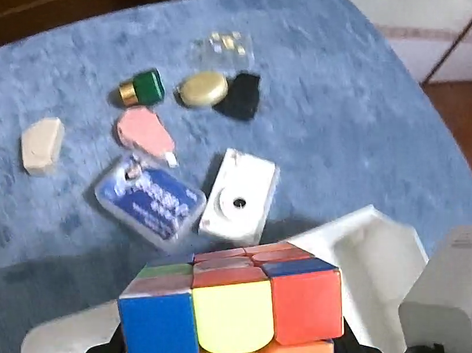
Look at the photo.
**Question:** If this shot were printed on clear film and looked at from the back, would the beige eraser near (x=42, y=146) appear on the left or right of the black pouch near (x=241, y=97)?
**Answer:** Right

**Question:** After img = np.fliplr(img), which side of the beige eraser near (x=42, y=146) is the green-and-gold bottle near (x=141, y=89) on, right or left?
**Answer:** Left

